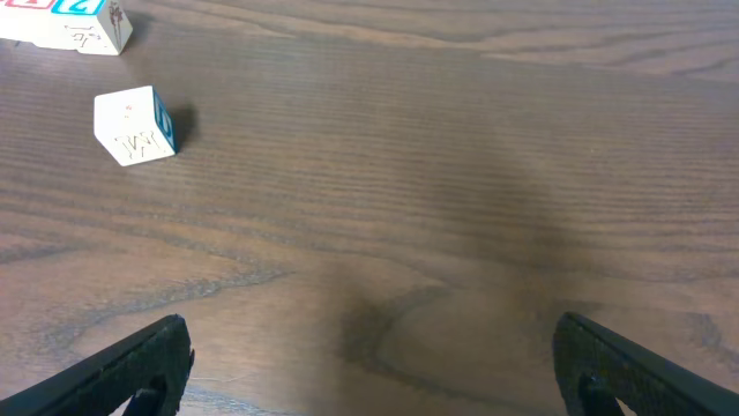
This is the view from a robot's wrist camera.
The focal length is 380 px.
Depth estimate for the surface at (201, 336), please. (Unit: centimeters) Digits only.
17.3
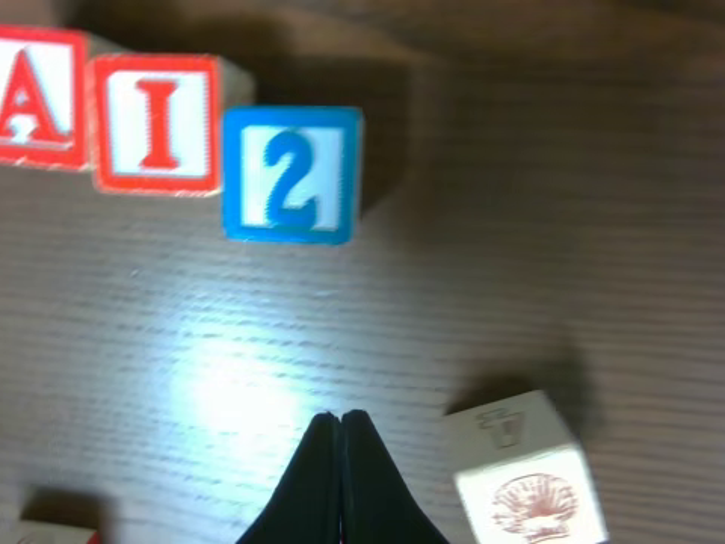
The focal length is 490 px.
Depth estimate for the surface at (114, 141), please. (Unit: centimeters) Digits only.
10.8
